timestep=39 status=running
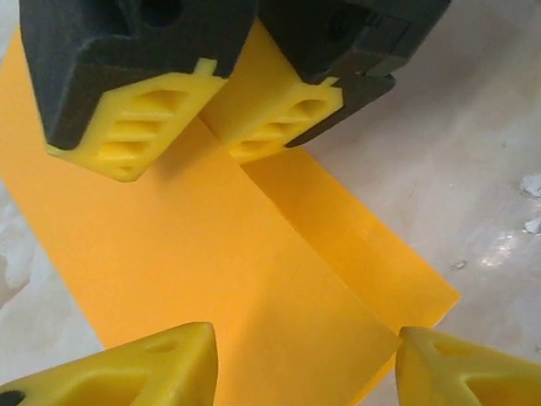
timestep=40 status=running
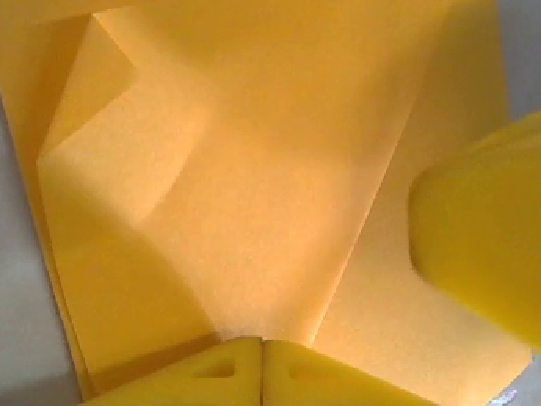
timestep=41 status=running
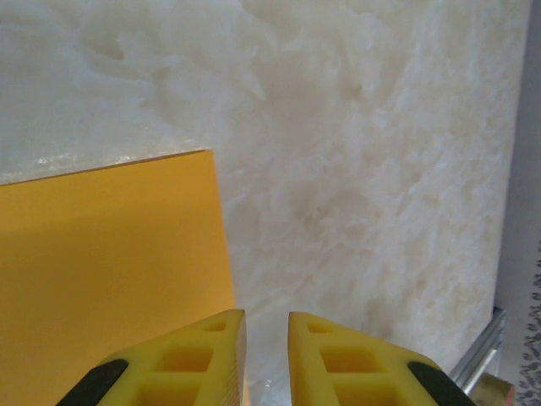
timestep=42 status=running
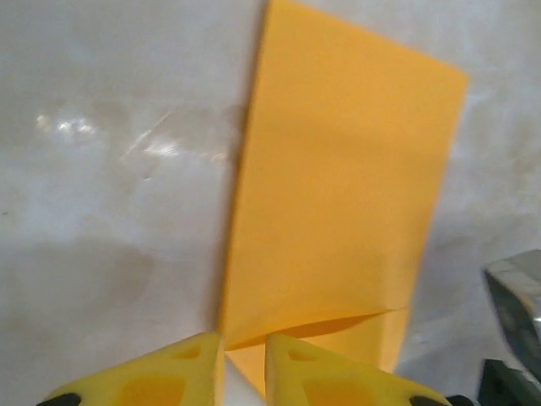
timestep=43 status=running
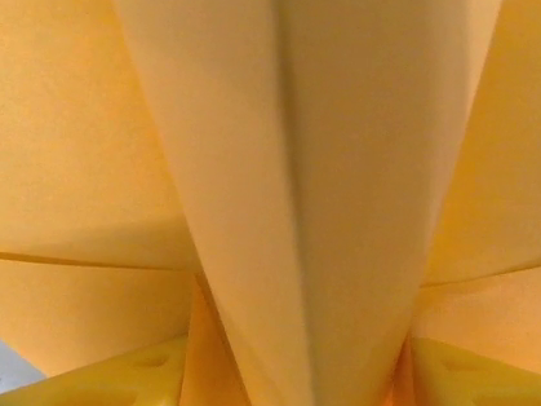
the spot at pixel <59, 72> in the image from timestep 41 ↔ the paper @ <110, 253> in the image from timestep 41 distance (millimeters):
67
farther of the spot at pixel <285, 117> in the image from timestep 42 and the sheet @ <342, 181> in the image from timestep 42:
sheet @ <342, 181> in the image from timestep 42
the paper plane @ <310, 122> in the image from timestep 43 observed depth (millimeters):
61
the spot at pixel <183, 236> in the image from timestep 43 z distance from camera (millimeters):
82
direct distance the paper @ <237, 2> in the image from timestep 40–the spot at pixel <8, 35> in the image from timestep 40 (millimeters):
33
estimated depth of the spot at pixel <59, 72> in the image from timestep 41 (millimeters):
111
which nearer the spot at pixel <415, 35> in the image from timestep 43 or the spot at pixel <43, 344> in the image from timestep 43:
spot at pixel <415, 35> in the image from timestep 43
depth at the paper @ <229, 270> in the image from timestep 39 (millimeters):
112
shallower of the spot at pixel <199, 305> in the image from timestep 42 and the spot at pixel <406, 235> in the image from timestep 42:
spot at pixel <199, 305> in the image from timestep 42
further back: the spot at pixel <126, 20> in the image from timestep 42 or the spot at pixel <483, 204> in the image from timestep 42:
spot at pixel <483, 204> in the image from timestep 42
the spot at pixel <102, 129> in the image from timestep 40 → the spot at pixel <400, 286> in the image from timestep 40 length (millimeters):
65
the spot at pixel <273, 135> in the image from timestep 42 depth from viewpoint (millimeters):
119
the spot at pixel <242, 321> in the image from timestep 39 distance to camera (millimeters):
110
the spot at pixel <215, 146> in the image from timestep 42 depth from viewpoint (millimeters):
108
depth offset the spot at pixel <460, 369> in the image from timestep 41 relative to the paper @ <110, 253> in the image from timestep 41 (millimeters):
348
